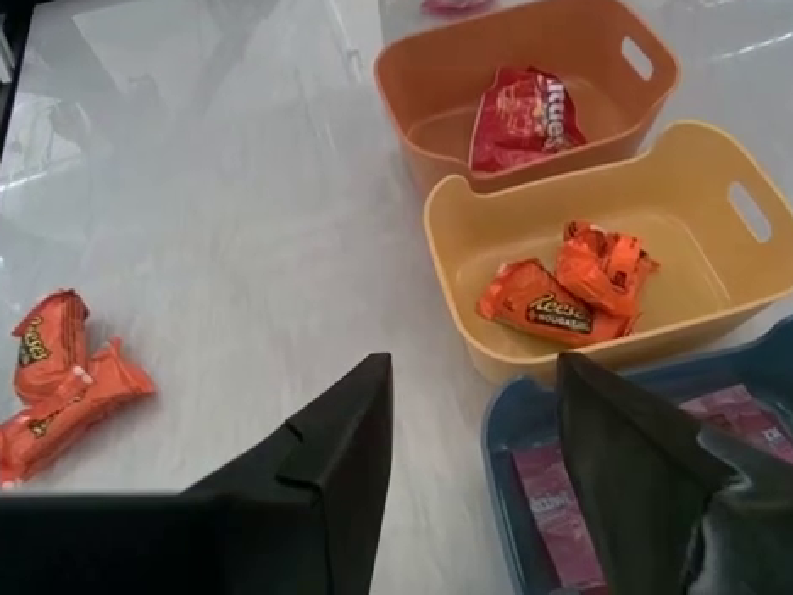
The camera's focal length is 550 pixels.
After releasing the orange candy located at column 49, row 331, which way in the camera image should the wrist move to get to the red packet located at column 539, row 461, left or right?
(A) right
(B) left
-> A
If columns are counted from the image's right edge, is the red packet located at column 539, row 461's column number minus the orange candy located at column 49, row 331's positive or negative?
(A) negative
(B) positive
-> A
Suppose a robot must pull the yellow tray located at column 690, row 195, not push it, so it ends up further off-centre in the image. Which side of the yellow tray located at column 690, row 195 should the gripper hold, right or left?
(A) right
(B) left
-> A
